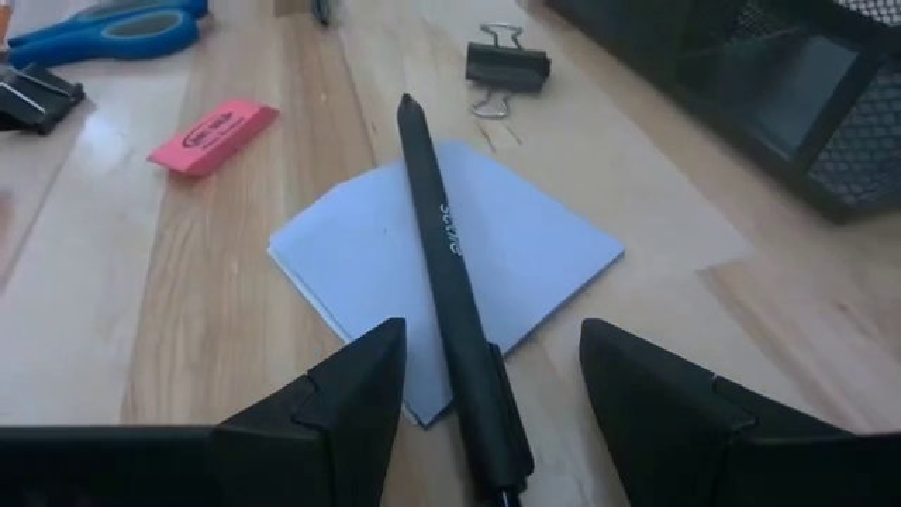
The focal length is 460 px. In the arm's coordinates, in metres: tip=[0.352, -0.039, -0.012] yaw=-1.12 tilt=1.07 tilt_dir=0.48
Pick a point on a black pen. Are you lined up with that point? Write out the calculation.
Black pen: at (449, 288)
Going straight down, the gripper lands at: (495, 338)
Error right in the picture ~ -0.011 m
Error up in the picture ~ 0.011 m
Picture right, in the arm's axes = (cos(yaw), sin(yaw)) = (cos(-1.12), sin(-1.12)) = (0.436, -0.900)
Picture up, in the arm's axes = (-sin(yaw), cos(yaw)) = (0.900, 0.436)
Move = error right * picture right + error up * picture up = -0.011 * (0.436, -0.900) + 0.011 * (0.900, 0.436) = (0.005, 0.015) m
Target = tip + move = (0.352, -0.039) + (0.005, 0.015) = (0.357, -0.024) m
Length of the move = sqrt(0.005**2 + 0.015**2) = 0.016 m
Lined up (within 0.02 m)? 0.016 < 0.02, so yes
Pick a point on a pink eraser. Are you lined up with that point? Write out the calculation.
Pink eraser: at (211, 134)
Going straight down, the gripper lands at: (495, 338)
Error right in the picture ~ -0.104 m
Error up in the picture ~ 0.093 m
Picture right, in the arm's axes = (cos(yaw), sin(yaw)) = (cos(-1.12), sin(-1.12)) = (0.436, -0.900)
Picture up, in the arm's axes = (-sin(yaw), cos(yaw)) = (0.900, 0.436)
Move = error right * picture right + error up * picture up = -0.104 * (0.436, -0.900) + 0.093 * (0.900, 0.436) = (0.038, 0.134) m
Target = tip + move = (0.352, -0.039) + (0.038, 0.134) = (0.390, 0.095) m
Length of the move = sqrt(0.038**2 + 0.134**2) = 0.139 m
Lined up (within 0.02 m)? 0.139 >= 0.02, so no
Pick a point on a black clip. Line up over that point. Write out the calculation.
Black clip: at (508, 64)
Going straight down, the gripper lands at: (495, 338)
Error right in the picture ~ 0.012 m
Error up in the picture ~ 0.124 m
Picture right, in the arm's axes = (cos(yaw), sin(yaw)) = (cos(-1.12), sin(-1.12)) = (0.436, -0.900)
Picture up, in the arm's axes = (-sin(yaw), cos(yaw)) = (0.900, 0.436)
Move = error right * picture right + error up * picture up = 0.012 * (0.436, -0.900) + 0.124 * (0.900, 0.436) = (0.117, 0.043) m
Target = tip + move = (0.352, -0.039) + (0.117, 0.043) = (0.469, 0.004) m
Length of the move = sqrt(0.117**2 + 0.043**2) = 0.125 m
Already lined up (within 0.02 m)? 0.125 >= 0.02, so no
